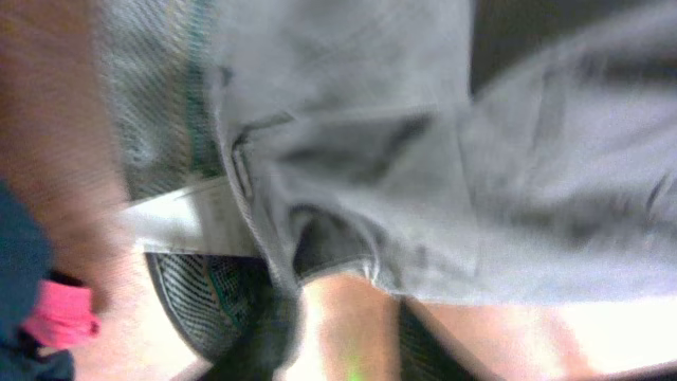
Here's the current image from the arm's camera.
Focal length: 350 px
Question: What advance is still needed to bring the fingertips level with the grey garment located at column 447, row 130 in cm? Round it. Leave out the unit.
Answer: 7

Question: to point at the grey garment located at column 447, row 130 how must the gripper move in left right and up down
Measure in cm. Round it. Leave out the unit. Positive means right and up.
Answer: [+5, +3]

